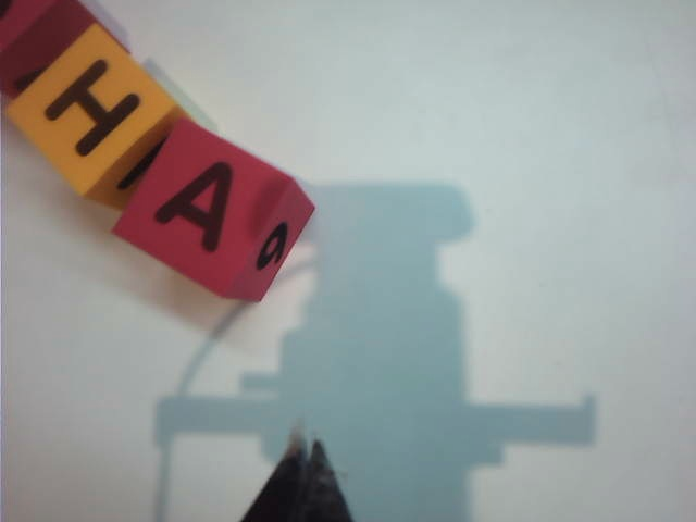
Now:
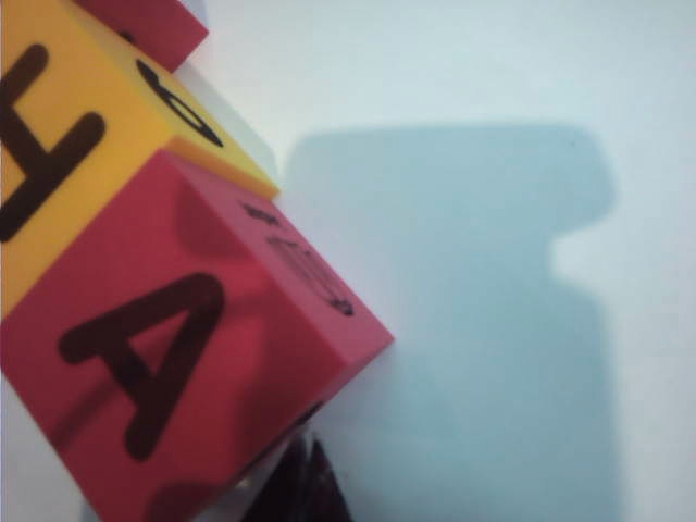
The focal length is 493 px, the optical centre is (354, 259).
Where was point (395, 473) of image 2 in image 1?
[325, 280]
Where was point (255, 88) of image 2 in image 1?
[254, 69]
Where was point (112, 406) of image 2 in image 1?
[200, 201]
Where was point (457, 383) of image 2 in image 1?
[360, 233]
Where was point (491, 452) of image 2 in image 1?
[375, 268]
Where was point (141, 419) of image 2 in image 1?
[215, 206]
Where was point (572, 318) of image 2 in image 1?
[418, 200]
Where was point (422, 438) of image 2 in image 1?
[340, 262]
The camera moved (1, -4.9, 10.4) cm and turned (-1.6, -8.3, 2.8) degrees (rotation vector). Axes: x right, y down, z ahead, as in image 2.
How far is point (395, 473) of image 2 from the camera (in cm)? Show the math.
Match in image 1: (325, 280)
Lens distortion: small
With the camera's turn undone = (325, 280) rotated by (1.6, 8.3, -2.8) degrees = (397, 266)
Disparity in y = 266 - 473 = -207 px
Pixels from centre = 266 - 259 = 7 px
Depth = (focal length * move down - pixels from centre * move ahead) / disparity = (493 * (-4.9) - 7 * 10.4) / (-207) = (-2415.7 - 72.8) / (-207) = -2488.5 / (-207) = 12.0 cm
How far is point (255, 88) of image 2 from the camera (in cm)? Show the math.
Match in image 1: (254, 69)
Lens distortion: small
With the camera's turn undone = (254, 69) rotated by (1.6, 8.3, -2.8) degrees = (317, 60)
Disparity in x = 317 - 255 = 62 px
Pixels from centre = 317 - 354 = -37 px
Depth = (focal length * move right - pixels from centre * move ahead) / disparity = (493 * 1 - (-37) * 10.4) / 62 = (493 - (-384.8)) / 62 = 877.8 / 62 = 14.2 cm
